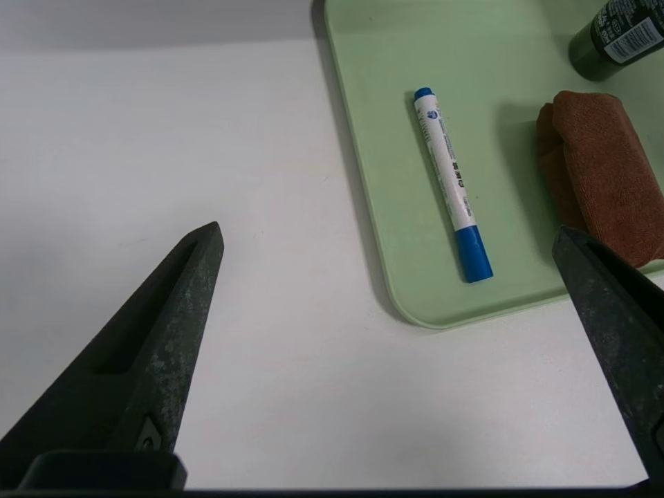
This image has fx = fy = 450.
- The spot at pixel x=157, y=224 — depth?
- 0.279 metres
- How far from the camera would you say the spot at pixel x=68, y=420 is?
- 0.066 metres
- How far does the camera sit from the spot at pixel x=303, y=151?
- 0.309 metres
